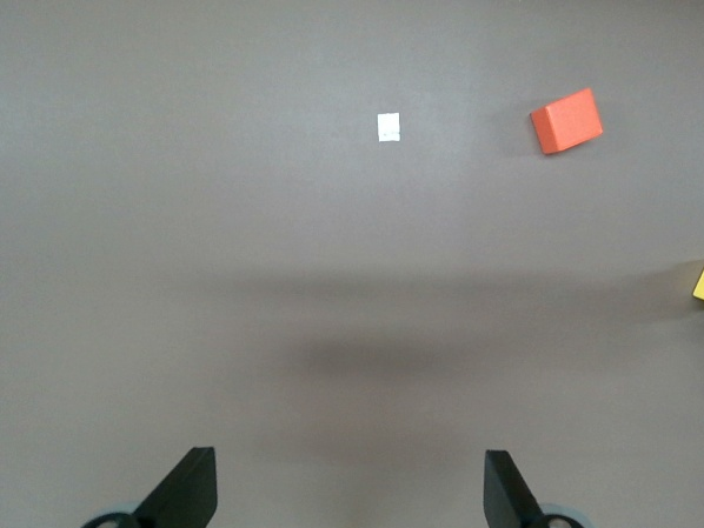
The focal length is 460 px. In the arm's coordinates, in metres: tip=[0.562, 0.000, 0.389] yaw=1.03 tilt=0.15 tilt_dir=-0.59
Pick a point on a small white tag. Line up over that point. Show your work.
Small white tag: at (389, 122)
Where the gripper would land: (373, 261)
Error right in the image ≈ 0.020 m
Error up in the image ≈ 0.160 m
Image right, in the arm's axes = (cos(yaw), sin(yaw)) = (cos(1.03), sin(1.03)) = (0.515, 0.857)
Image up, in the arm's axes = (-sin(yaw), cos(yaw)) = (-0.857, 0.515)
Move = error right · image right + error up · image up = 0.020 · (0.515, 0.857) + 0.160 · (-0.857, 0.515) = (-0.127, 0.100) m
Target = tip + move = (0.562, 0.000) + (-0.127, 0.100) = (0.435, 0.100) m
Distance to move = √((-0.127)² + 0.100²) = 0.162 m
Lined up before the move (within 0.02 m)? 0.162 ≥ 0.02, so no
